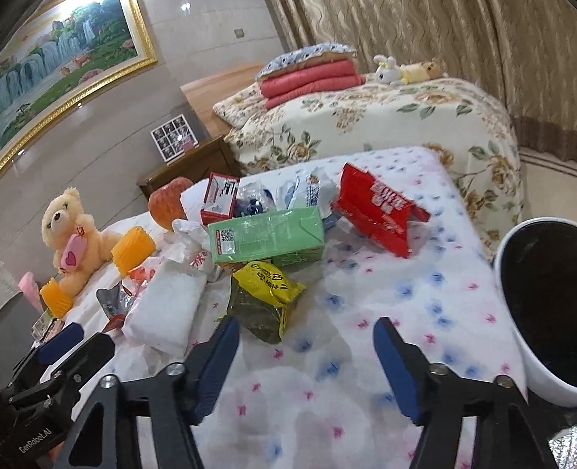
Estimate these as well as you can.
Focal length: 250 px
1. Could you tell me how far apart the point at 302,249 and the point at 357,440 really are? A rough figure will do.
13 centimetres
2. Check the photo: how much farther is the point at 461,313 than the point at 357,440? A rough figure will do.
3 centimetres
3. How far away from the viewer does the point at 224,193 sit? A rough figure will do.
24 centimetres
4. How much greater is the camera distance to the point at 321,45 than to the point at 302,249? A rough figure will do.
91 centimetres
5. Which sits in front relative to the camera, the point at 266,208 or the point at 210,67?
The point at 266,208
6. Distance from the point at 266,208 to the point at 224,193? A rough figure will do.
5 centimetres
7. Calculate the distance from the point at 210,67 to the point at 321,45. A rough figure will do.
93 centimetres
